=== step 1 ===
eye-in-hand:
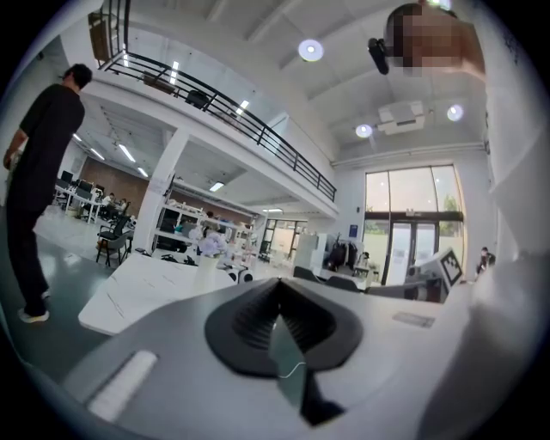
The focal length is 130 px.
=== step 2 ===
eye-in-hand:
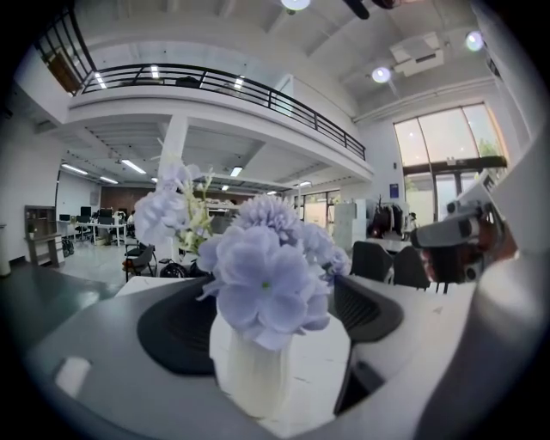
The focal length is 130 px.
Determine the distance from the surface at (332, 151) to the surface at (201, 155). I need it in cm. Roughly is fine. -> 342
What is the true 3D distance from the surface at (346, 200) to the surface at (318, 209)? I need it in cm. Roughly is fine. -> 172
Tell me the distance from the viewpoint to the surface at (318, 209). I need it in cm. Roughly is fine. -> 647
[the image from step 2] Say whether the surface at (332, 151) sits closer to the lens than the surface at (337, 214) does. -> yes
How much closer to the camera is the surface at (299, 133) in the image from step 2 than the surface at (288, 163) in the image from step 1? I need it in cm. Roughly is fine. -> 135
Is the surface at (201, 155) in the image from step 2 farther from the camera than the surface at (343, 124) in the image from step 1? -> no
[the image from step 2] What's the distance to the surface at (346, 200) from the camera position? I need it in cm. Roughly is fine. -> 492
